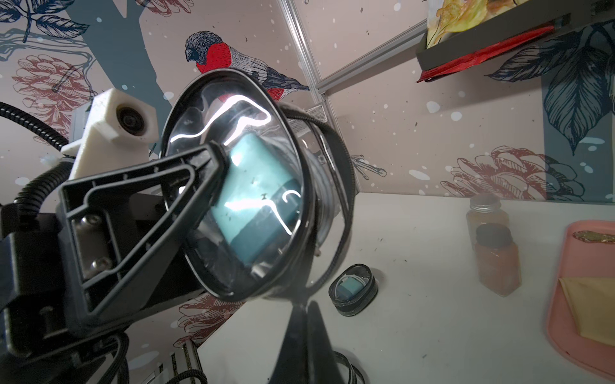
From this vantage point, how far off is the teal charger at 260,206, in cm? Leave out the unit.
9.0
What's farther from the viewpoint: the spot at pixel 277,45 or the spot at pixel 135,215?
spot at pixel 277,45
Which one is less deep in the scene, the spot at pixel 408,230 or the spot at pixel 264,121?
spot at pixel 264,121
Depth estimate for the spot at pixel 110,65, please. (Unit: cm) Leave out the unit.
47.5
How far does the camera sit from the spot at pixel 374,35, in cm? Leave out the unit.
59.2
Please tell me the depth of the spot at pixel 98,320 as seen from the camera. (Unit: cm) Leave out the unit.
8.7
How far do you reckon the teal charger at 260,206 is from the spot at pixel 110,65, in cm? Leave out the unit.
62.3
